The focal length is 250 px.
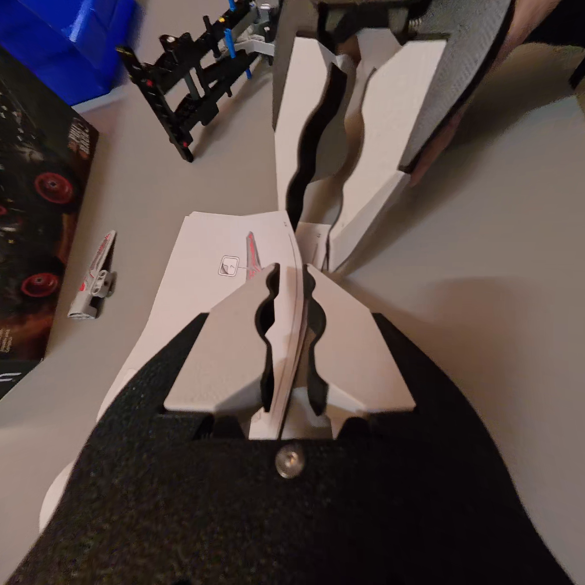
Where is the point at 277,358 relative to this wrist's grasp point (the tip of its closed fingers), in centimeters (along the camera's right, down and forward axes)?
(-1.0, 5.8, 1.1)

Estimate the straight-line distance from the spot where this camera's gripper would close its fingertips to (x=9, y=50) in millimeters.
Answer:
401

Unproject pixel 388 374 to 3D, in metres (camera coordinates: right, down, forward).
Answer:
(0.028, 0.024, 0.072)

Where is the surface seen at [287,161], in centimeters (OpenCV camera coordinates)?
(-0.3, -7.3, 13.7)

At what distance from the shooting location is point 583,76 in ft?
0.53

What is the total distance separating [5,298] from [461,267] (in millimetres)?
338

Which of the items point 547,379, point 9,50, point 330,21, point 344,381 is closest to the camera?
point 344,381

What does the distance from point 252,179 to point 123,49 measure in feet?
0.35

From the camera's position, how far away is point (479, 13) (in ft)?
0.25

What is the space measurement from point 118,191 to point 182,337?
250mm

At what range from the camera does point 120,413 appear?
0.203 ft

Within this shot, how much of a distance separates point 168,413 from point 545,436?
0.17 meters

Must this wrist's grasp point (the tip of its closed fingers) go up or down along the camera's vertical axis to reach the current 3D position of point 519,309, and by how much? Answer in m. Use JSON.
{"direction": "down", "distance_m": 0.024}

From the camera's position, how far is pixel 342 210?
0.12 metres

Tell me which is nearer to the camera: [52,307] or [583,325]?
[583,325]

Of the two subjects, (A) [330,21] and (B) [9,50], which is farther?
(B) [9,50]

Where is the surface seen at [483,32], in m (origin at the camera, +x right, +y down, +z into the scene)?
(0.060, -0.082, 0.077)

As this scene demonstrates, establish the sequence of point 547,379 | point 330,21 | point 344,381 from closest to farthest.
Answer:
point 344,381 → point 330,21 → point 547,379

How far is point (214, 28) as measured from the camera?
7.68 inches

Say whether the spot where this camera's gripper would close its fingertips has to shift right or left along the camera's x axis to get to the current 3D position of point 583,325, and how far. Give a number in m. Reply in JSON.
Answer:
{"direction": "right", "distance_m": 0.150}

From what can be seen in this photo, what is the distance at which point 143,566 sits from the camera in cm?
3.8

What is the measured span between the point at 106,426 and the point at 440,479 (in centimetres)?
7.5

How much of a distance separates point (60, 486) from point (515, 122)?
0.38 meters

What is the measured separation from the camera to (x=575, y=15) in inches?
4.75

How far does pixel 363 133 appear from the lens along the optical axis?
0.11 meters

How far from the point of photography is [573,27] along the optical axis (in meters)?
0.13

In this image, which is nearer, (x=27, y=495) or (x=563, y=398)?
(x=563, y=398)
